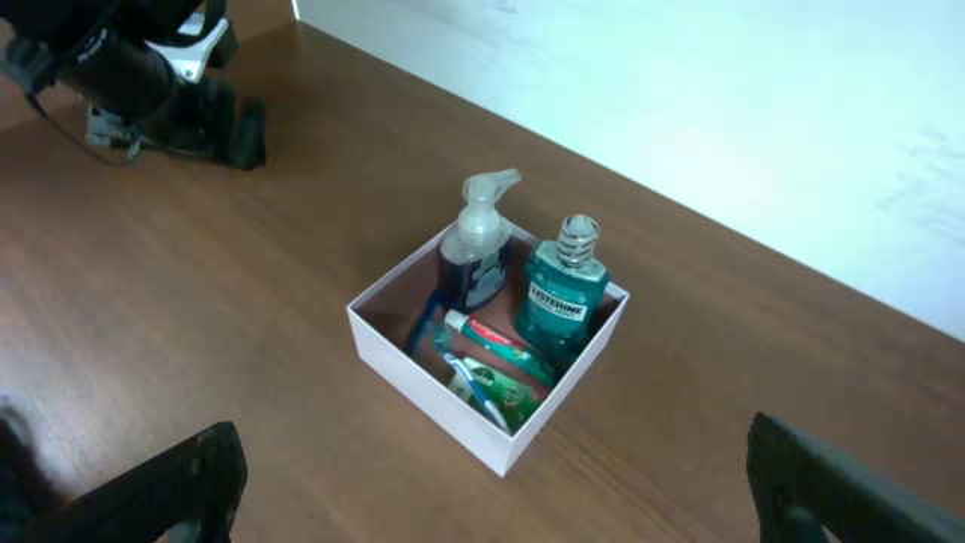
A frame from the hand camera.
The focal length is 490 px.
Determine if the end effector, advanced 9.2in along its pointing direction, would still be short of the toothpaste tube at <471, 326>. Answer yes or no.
yes

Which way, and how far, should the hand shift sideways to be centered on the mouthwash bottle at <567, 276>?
right 7.7cm

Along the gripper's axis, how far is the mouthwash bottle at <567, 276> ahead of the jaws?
32.0cm

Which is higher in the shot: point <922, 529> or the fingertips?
the fingertips

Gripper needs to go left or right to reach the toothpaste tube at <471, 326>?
left

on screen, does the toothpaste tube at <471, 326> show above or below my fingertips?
above

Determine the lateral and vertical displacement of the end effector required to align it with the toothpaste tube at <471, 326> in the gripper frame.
left 1.0cm, down 20.2cm

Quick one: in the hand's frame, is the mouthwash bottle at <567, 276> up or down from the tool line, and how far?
down 11.4cm

